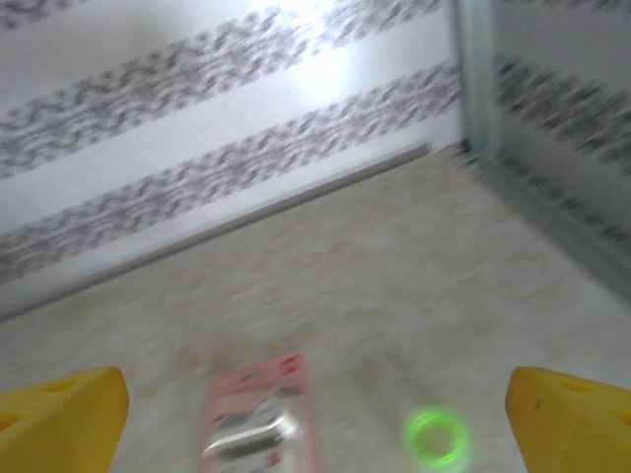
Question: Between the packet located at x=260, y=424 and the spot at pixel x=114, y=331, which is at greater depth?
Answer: The spot at pixel x=114, y=331, by depth.

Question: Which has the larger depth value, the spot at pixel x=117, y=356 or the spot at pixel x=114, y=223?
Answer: Looks like the spot at pixel x=114, y=223.

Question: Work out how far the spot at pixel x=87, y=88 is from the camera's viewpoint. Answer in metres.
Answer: Roughly 0.449 metres from the viewpoint.

